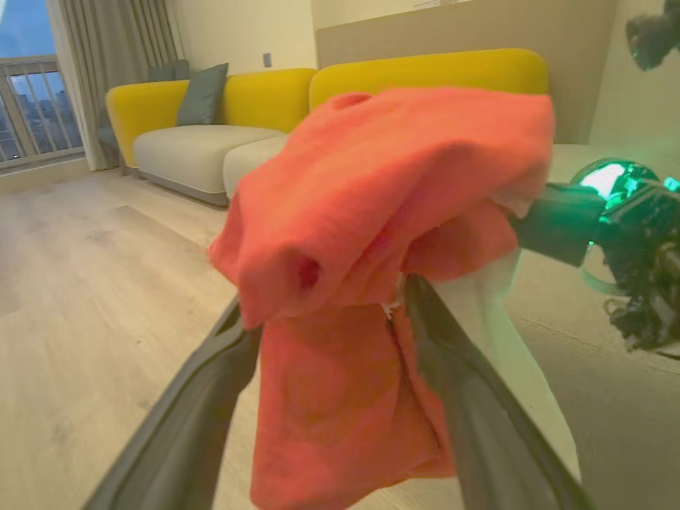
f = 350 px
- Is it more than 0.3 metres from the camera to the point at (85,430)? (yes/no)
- yes
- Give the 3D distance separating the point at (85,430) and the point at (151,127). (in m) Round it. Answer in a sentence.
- A string stretched from the point at (85,430) to the point at (151,127) would measure 2.5 metres.
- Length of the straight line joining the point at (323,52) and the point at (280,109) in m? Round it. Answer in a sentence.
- The distance separating the point at (323,52) and the point at (280,109) is roughly 0.5 metres.
